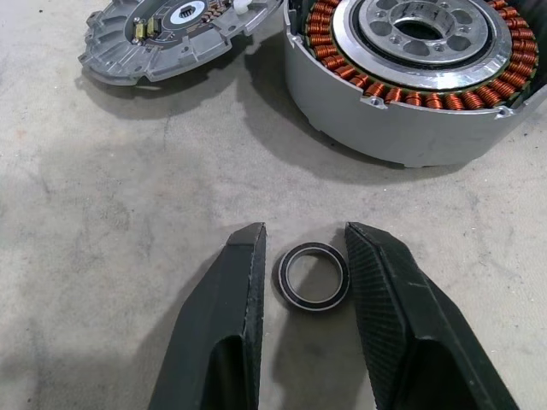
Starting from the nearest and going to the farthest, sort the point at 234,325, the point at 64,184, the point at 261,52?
1. the point at 234,325
2. the point at 64,184
3. the point at 261,52

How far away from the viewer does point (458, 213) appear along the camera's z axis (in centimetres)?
10.7

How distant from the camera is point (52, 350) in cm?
9.0

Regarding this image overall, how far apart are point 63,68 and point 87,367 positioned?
0.121 meters

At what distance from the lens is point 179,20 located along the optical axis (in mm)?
135

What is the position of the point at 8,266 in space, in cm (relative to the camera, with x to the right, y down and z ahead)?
(-8.1, 1.8, 10.1)

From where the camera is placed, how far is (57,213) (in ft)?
0.358

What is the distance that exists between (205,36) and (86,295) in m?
0.094

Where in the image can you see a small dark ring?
(312, 275)

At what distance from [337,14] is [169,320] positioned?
116 millimetres

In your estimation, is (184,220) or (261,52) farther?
(261,52)

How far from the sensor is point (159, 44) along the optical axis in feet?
0.422

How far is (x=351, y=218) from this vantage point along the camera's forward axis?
0.107m

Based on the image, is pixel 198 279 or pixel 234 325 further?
pixel 198 279

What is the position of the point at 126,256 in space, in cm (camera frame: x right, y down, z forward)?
(-4.5, 1.5, 10.2)

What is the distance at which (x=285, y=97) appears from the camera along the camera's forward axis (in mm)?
131

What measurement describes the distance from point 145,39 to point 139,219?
0.255ft

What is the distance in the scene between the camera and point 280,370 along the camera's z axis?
3.44 inches
